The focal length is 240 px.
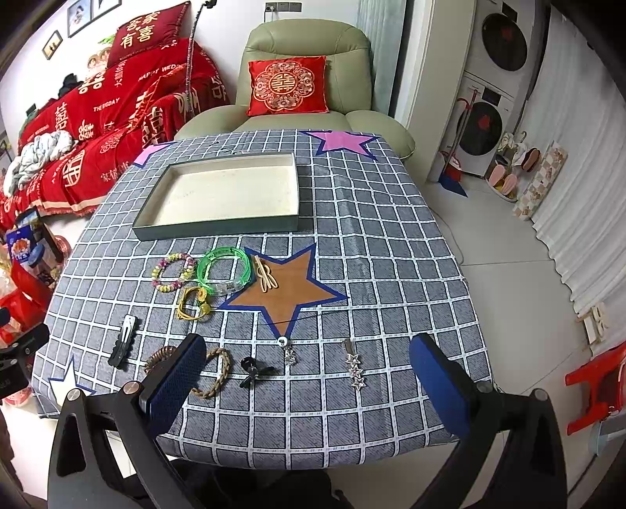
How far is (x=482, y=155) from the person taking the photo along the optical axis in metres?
1.456

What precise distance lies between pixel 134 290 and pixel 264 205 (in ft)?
0.864

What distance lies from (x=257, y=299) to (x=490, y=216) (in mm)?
1849

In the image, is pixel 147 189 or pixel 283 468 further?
pixel 147 189

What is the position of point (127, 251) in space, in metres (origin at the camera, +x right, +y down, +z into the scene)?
(-0.319, -0.028, 0.341)

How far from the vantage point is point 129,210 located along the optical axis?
1.342 feet

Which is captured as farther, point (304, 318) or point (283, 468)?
point (304, 318)

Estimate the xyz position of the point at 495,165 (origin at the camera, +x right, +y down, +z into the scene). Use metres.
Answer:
(1.663, -0.893, 1.485)

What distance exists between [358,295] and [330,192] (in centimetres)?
22.6

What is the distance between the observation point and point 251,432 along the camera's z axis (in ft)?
0.684

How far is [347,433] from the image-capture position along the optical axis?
0.211 m

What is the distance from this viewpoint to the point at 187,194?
1.403 ft

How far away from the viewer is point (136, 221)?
342 millimetres

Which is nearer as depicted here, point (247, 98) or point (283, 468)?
point (283, 468)

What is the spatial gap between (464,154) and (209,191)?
6.260 feet

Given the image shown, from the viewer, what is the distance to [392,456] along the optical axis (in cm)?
19.5

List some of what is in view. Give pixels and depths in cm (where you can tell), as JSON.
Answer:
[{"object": "black hair clip", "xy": [123, 346], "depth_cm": 24.5}, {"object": "empty shallow box", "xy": [231, 192], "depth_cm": 43.1}, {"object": "pastel bead bracelet", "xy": [174, 271]}, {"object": "star clip", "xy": [355, 370], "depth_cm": 25.6}, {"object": "braided band", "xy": [217, 371]}, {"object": "red stool", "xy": [594, 384]}]

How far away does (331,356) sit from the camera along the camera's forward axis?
0.873ft
